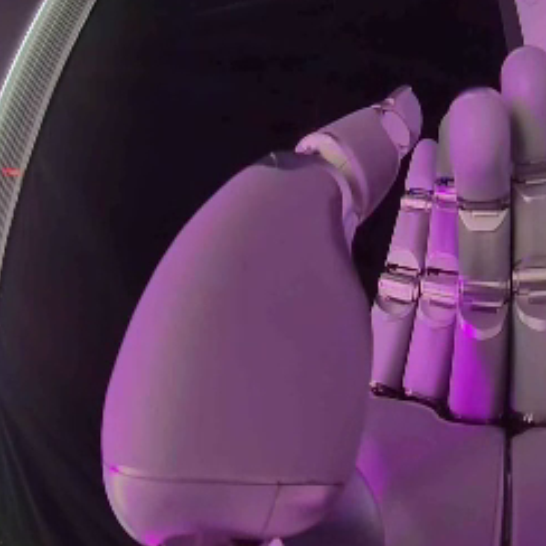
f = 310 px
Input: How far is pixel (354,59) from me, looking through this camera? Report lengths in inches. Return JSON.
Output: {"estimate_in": 24.1}
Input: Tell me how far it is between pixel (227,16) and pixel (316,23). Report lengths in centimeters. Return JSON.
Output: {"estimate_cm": 30.8}
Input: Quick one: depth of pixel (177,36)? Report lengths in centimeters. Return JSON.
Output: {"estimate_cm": 86.5}
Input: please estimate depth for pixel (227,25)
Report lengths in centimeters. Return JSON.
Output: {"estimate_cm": 78.4}
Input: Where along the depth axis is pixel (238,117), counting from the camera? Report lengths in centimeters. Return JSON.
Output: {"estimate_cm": 70.5}
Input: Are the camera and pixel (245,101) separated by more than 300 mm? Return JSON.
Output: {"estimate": true}
